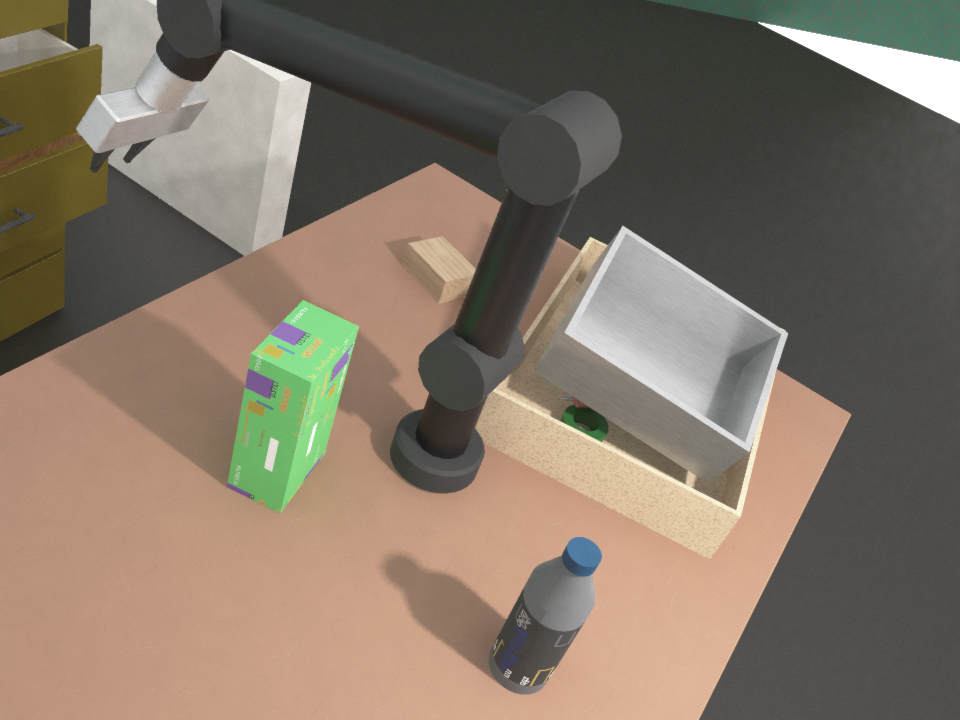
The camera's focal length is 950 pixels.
- the box at (290,404) z distance from camera: 84 cm
- depth order the bin at (668,351) vs the bottle at (546,618) - farther: The bin
- real distance the bin at (668,351) to the block at (438,268): 32 cm
- range delta the block at (438,268) minus the spot at pixel (538,104): 47 cm
- the spot at pixel (713,516) depth (from camera): 102 cm
